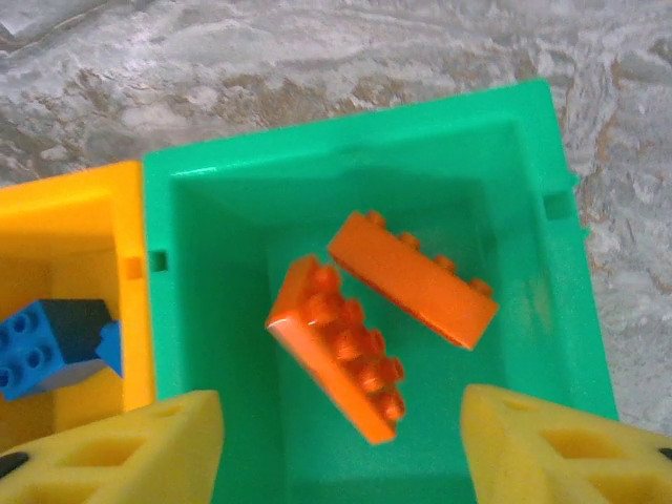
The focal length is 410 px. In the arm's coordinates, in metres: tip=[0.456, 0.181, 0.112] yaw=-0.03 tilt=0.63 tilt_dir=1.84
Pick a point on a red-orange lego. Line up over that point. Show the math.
Red-orange lego: pixel (423, 286)
Going straight down, the gripper lands at: (368, 379)
Gap right in the picture ≈ 0.018 m
Gap up in the picture ≈ 0.031 m
Picture right, in the arm's axes = (cos(yaw), sin(yaw)) = (cos(-0.03), sin(-0.03)) = (1.000, -0.030)
Picture up, in the arm's axes = (-sin(yaw), cos(yaw)) = (0.030, 1.000)
Move = gap right × picture right + gap up × picture up = 0.018 × (1.000, -0.030) + 0.031 × (0.030, 1.000) = (0.019, 0.030) m
New position = tip + move = (0.456, 0.181) + (0.019, 0.030) = (0.475, 0.211) m
Length of the move = √(0.019² + 0.030²) = 0.036 m
Lined up already (within 0.02 m)? 0.036 ≥ 0.02, so no
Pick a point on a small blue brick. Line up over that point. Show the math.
Small blue brick: pixel (49, 340)
Going straight down, the gripper lands at: (368, 379)
Gap right in the picture ≈ -0.134 m
Gap up in the picture ≈ 0.012 m
Picture right, in the arm's axes = (cos(yaw), sin(yaw)) = (cos(-0.03), sin(-0.03)) = (1.000, -0.030)
Picture up, in the arm's axes = (-sin(yaw), cos(yaw)) = (0.030, 1.000)
Move = gap right × picture right + gap up × picture up = -0.134 × (1.000, -0.030) + 0.012 × (0.030, 1.000) = (-0.134, 0.016) m
New position = tip + move = (0.456, 0.181) + (-0.134, 0.016) = (0.322, 0.197) m
Length of the move = √((-0.134)² + 0.016²) = 0.135 m
Lined up already (within 0.02 m)? 0.135 ≥ 0.02, so no
